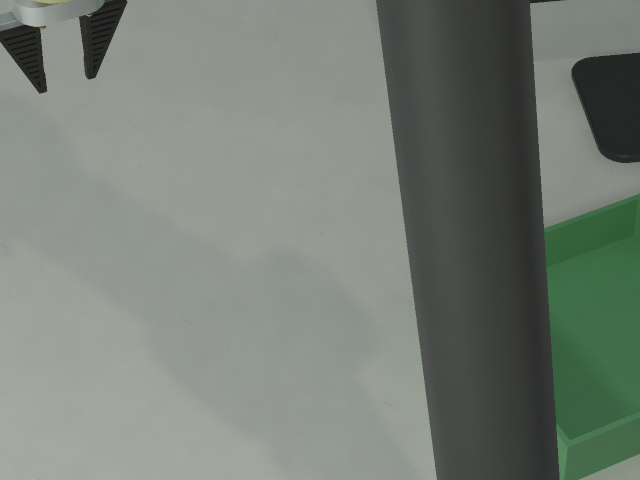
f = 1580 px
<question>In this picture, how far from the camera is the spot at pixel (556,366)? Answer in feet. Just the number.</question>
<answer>4.5</answer>
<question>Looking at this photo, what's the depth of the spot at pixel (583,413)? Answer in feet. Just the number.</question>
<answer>4.4</answer>
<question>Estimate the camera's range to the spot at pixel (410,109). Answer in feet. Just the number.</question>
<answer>2.5</answer>
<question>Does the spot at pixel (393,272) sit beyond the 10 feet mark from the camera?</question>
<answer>Nope.</answer>
